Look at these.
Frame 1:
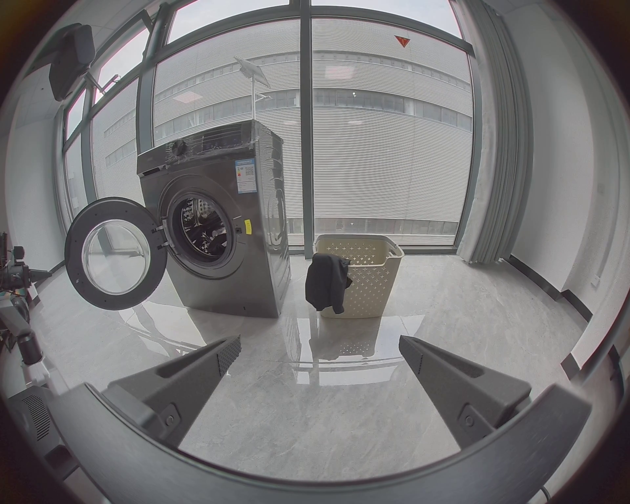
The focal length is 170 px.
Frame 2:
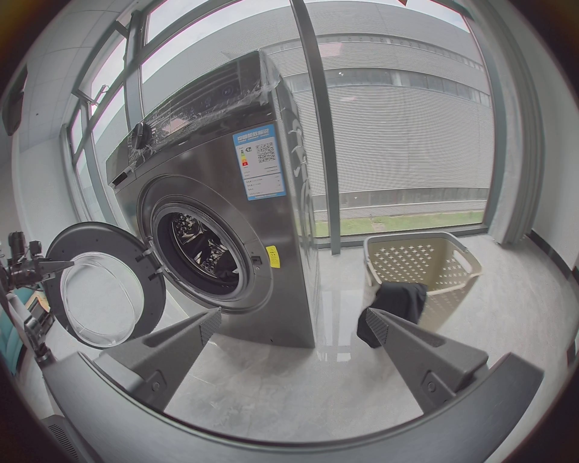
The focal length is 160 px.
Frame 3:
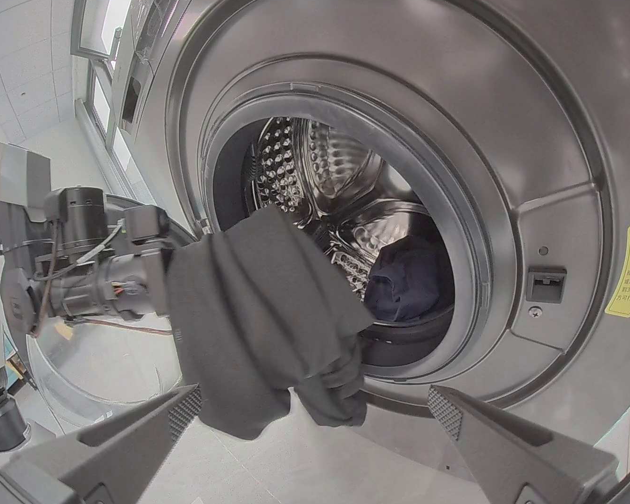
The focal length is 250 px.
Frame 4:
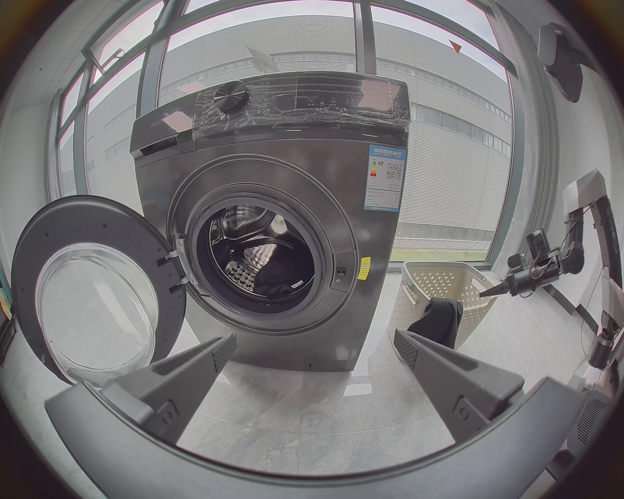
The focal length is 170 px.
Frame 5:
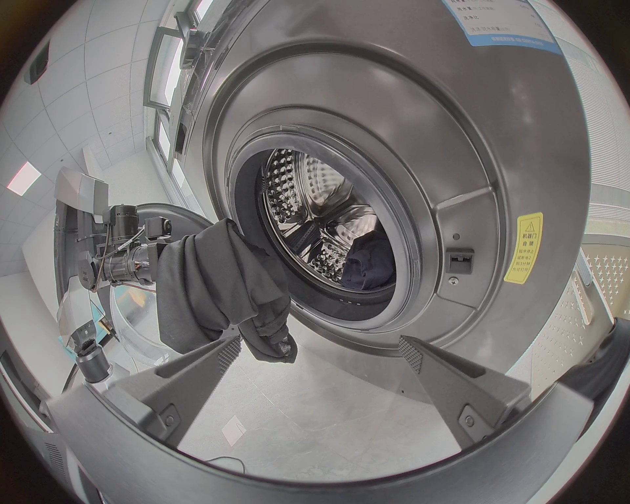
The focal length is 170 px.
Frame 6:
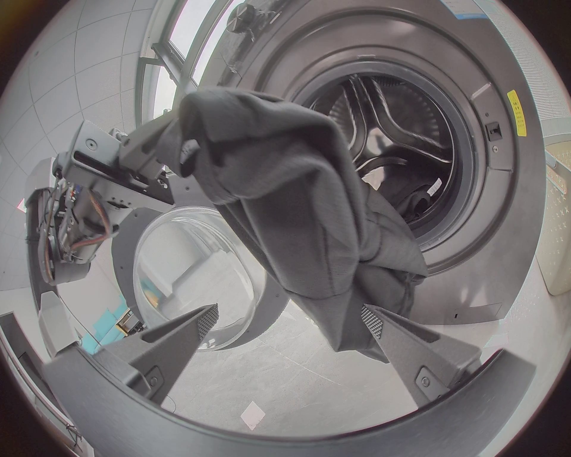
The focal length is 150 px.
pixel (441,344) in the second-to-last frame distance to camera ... 158mm
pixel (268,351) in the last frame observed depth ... 538mm
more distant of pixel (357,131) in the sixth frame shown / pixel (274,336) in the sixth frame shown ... pixel (274,336) in the sixth frame shown
